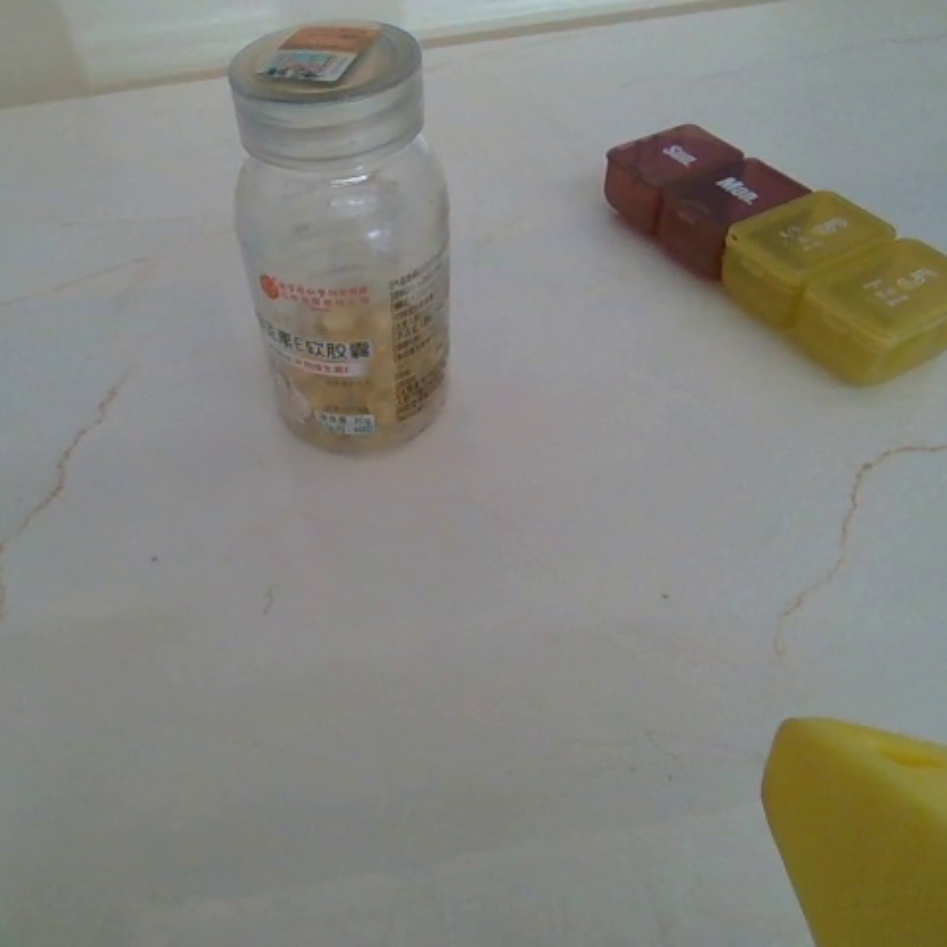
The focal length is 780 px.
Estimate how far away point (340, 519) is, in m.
0.199
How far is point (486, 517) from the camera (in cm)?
19.5
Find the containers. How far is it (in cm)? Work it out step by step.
Location: (796, 247)
Endpoints: (736, 298), (848, 201)
Apparent size = √((848 - 736)² + (298 - 201)²) = 148 px
True size ≈ 4.1 cm
Distance from the camera = focal length · true size / apparent size = 780 · 4.1 / 148 = 21.6 cm
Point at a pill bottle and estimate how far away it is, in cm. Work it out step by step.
Location: (334, 237)
Endpoints: (241, 246), (449, 229)
Apparent size = √((449 - 241)² + (246 - 229)²) = 209 px
True size ≈ 4.7 cm
Distance from the camera = focal length · true size / apparent size = 780 · 4.7 / 209 = 17.5 cm
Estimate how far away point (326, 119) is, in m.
0.147
